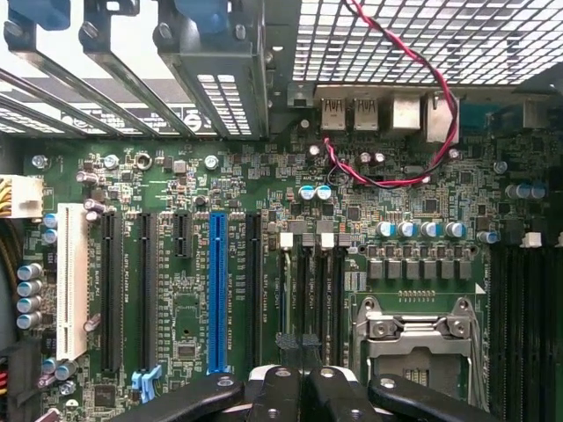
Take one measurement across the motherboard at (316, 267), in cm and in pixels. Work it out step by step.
True size ≈ 27.4 cm
Opposite edges: (20, 279), (490, 261)
Size in pixels = √((490 − 20)² + (279 − 261)²) = 470 px
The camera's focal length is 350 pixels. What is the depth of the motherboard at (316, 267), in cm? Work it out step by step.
Distance from the camera = focal length × true size ÷ size in pixels = 350 × 27.4 ÷ 470 = 20.4 cm
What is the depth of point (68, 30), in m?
0.09
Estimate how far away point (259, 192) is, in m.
0.20
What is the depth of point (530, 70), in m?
0.15
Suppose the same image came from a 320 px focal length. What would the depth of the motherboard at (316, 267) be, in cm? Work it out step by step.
Distance from the camera = focal length × true size ÷ size in pixels = 320 × 27.4 ÷ 470 = 18.7 cm
